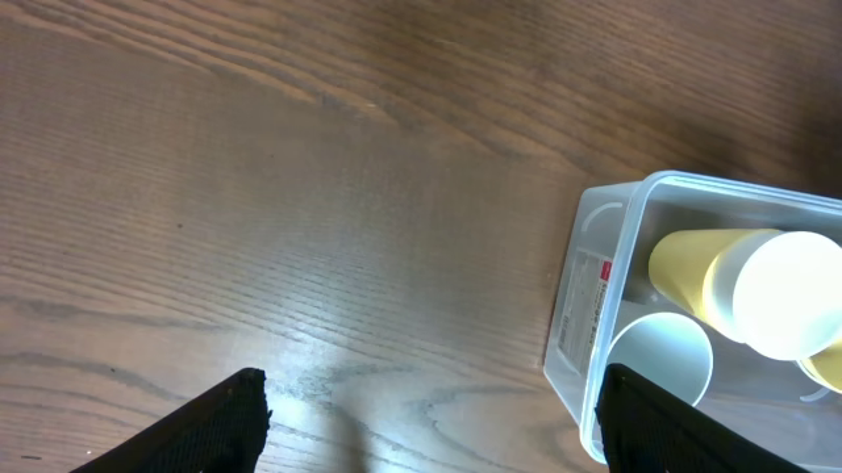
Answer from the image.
(1) which way to nudge the arm for the container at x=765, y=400, left or right
Solution: Right
(2) Given the wrist camera frame, should the end effector be moved up or down to point directly at the container?
Solution: Down
(3) which way to nudge the arm for the yellow cup at x=693, y=255, left or right
Solution: Right
